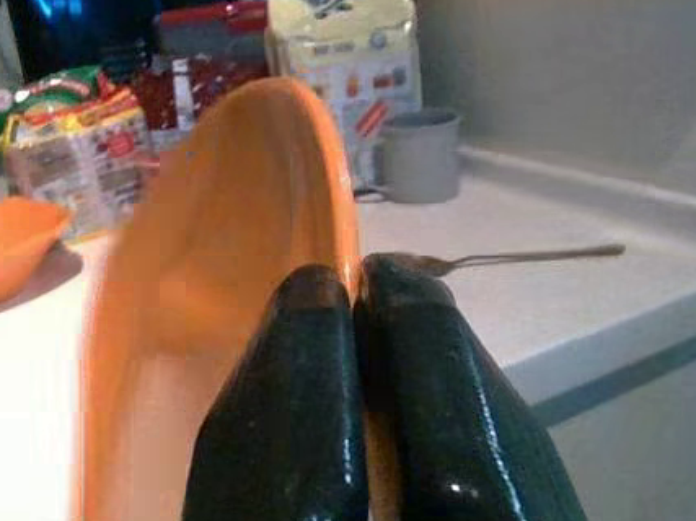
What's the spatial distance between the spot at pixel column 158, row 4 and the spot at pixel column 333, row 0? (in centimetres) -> About 23.1 cm apart.
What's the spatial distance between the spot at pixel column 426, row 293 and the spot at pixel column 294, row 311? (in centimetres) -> About 1.7 cm apart.
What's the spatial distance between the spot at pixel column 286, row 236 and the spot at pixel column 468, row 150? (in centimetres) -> About 60.3 cm apart.
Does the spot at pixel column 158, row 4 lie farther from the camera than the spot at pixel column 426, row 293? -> Yes
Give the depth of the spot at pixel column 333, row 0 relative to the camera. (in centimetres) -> Roughly 71.7 cm from the viewpoint.
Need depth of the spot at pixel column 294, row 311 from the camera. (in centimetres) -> That's 7.7 cm.
